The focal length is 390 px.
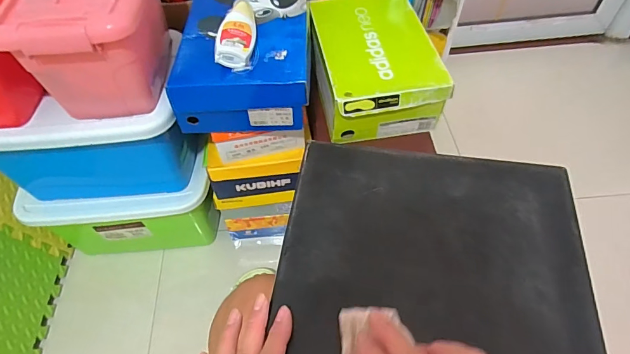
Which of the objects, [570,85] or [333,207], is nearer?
[333,207]

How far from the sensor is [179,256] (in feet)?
3.082

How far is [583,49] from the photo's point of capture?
1.555m

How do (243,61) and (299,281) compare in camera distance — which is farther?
(243,61)

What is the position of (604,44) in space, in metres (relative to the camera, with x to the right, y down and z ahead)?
(1.064, -0.490, 1.504)

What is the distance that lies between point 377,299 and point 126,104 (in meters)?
0.500

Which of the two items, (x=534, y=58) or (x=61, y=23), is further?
(x=534, y=58)

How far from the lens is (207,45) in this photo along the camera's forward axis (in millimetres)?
639

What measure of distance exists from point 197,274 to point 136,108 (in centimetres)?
46.4

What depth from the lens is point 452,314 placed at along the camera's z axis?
292 mm

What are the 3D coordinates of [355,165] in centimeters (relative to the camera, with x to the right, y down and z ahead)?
(3.7, -1.0, 36.3)

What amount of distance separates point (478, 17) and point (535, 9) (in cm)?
25.8

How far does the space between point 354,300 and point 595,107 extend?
67.98 inches

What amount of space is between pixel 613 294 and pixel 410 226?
3.268 ft

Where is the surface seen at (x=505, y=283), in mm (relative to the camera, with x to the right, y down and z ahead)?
(142, 80, 300)

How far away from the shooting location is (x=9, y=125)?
0.622 metres

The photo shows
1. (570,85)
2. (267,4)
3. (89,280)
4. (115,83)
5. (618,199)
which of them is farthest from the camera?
(570,85)

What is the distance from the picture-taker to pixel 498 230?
0.324 metres

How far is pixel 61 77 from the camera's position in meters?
0.541

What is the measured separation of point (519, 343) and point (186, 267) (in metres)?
0.795

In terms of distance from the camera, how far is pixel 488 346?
0.282 meters

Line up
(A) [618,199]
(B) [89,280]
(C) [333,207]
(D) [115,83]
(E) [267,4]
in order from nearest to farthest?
(C) [333,207] → (D) [115,83] → (E) [267,4] → (B) [89,280] → (A) [618,199]

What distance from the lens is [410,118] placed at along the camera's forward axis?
693 mm
